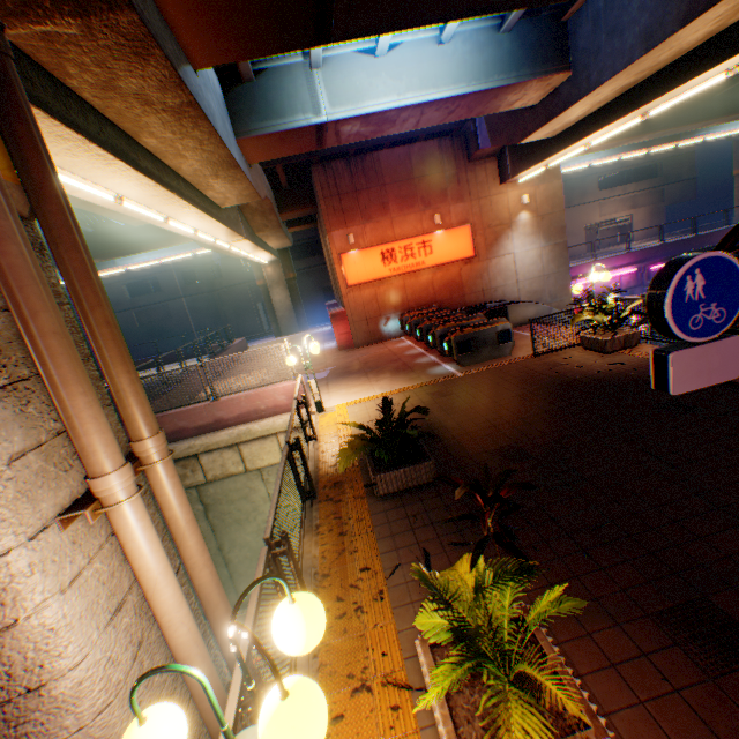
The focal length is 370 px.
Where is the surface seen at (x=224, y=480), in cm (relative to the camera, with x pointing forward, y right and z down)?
(1140, -447, 344)

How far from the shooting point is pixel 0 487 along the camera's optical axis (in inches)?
74.7

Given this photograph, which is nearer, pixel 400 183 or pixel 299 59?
pixel 299 59

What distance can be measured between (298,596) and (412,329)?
15.5 metres

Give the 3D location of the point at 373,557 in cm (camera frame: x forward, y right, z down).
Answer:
(487, 5, 247)

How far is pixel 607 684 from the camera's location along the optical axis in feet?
9.77

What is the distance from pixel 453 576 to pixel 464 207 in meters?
18.7

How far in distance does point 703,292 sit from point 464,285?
1770 centimetres

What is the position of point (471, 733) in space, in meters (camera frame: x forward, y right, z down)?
(2.53, 0.70, 2.50)

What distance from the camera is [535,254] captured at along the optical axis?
19.4m

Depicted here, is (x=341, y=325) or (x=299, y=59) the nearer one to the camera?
(x=299, y=59)

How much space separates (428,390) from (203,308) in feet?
128

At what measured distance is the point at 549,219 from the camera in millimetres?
19125

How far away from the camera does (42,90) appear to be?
4.40m

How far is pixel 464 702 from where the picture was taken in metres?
2.71

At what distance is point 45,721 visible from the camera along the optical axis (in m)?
2.06

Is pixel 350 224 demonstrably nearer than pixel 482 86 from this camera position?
No

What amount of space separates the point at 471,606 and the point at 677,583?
94.6 inches

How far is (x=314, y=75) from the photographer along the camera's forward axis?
384 inches

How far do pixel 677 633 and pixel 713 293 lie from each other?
9.72 feet

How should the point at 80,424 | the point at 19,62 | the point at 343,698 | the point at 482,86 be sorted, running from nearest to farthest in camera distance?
the point at 80,424, the point at 343,698, the point at 19,62, the point at 482,86

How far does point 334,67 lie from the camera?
977cm

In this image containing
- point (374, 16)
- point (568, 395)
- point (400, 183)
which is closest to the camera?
point (374, 16)
